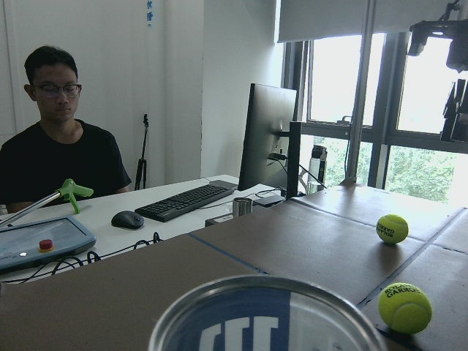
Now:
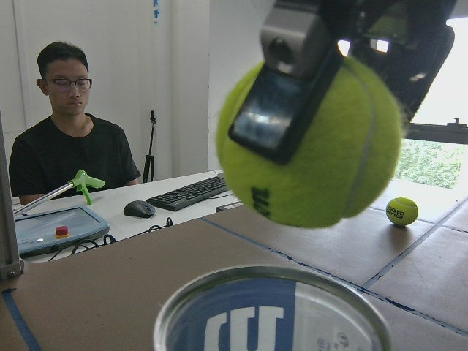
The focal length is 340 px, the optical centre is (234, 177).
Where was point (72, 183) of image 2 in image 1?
[59, 193]
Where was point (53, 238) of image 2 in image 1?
[36, 251]
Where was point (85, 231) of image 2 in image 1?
[70, 244]
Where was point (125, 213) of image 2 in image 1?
[113, 224]
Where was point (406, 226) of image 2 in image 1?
[397, 244]
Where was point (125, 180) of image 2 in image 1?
[115, 186]
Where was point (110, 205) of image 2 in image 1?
[97, 215]
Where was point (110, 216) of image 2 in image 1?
[97, 227]
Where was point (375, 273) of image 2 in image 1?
[363, 298]
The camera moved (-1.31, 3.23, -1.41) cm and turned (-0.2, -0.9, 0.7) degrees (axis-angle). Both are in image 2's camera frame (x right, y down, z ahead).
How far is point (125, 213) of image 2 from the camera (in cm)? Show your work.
In image 1: (113, 224)
Lens distortion: small
Without the rotation = (113, 224) rotated by (0.2, 0.9, -0.7) degrees = (120, 224)
Disparity in y = 224 − 213 = 11 px
Pixels from centre = 224 − 177 = 47 px
Depth = (focal length × move down − pixels from centre × move ahead) ÷ disparity = (340 × 3.23 − 47 × (-1.41)) ÷ 11 = (1098.2 − (-66.27)) ÷ 11 = 1164.47 ÷ 11 = 105.9 cm
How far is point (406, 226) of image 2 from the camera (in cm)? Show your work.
In image 1: (397, 244)
Lens distortion: small
Without the rotation = (397, 244) rotated by (0.2, 0.9, -0.7) degrees = (404, 241)
Disparity in y = 241 − 226 = 15 px
Pixels from centre = 241 − 177 = 64 px
Depth = (focal length × move down − pixels from centre × move ahead) ÷ disparity = (340 × 3.23 − 64 × (-1.41)) ÷ 15 = (1098.2 − (-90.24)) ÷ 15 = 1188.44 ÷ 15 = 79.2 cm
